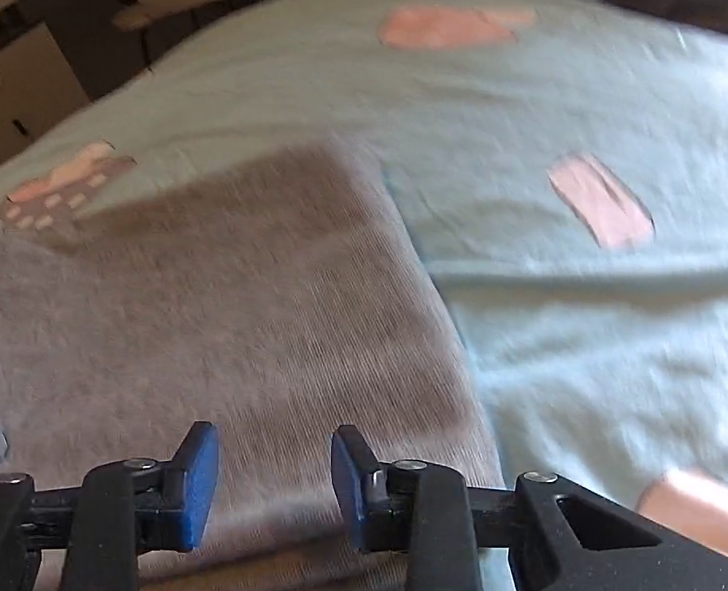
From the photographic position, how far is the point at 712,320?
21.6 centimetres

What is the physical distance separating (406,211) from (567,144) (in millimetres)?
105

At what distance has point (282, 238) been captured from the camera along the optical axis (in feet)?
0.93

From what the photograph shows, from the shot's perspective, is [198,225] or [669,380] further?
[198,225]

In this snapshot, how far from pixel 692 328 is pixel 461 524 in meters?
0.18

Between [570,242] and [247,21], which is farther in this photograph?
[247,21]

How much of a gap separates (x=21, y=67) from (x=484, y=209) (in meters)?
1.37

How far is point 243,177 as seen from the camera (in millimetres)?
321

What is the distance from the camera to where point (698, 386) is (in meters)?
0.20

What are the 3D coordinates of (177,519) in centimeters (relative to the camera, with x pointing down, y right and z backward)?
(3.7, -2.9, -8.8)

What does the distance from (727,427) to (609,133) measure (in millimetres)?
197

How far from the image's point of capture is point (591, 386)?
0.21 m

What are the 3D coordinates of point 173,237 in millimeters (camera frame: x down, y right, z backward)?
(-31, -101, -304)

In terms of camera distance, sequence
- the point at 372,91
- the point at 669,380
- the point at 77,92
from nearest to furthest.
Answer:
the point at 669,380
the point at 372,91
the point at 77,92

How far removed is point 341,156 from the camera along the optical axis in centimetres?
31.3

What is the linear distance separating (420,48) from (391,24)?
7.2cm

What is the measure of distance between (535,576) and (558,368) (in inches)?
6.10

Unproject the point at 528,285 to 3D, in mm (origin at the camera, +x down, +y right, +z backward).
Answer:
(-4, 72, -253)

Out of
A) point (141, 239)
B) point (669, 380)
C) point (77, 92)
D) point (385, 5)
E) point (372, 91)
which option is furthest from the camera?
point (77, 92)

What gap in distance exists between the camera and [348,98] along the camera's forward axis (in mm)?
423

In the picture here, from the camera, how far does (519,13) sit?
1.549ft

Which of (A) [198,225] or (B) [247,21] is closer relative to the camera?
(A) [198,225]

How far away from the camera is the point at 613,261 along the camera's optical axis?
0.831ft
